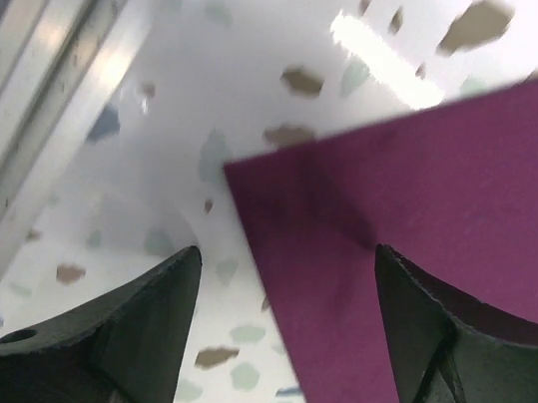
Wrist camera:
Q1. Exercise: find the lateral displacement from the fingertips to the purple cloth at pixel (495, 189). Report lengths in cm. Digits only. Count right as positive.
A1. 8.2

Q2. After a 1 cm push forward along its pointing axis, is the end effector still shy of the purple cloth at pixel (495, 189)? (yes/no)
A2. yes

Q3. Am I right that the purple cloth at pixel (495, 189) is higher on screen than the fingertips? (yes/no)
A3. yes

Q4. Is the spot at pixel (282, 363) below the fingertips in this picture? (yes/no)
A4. yes

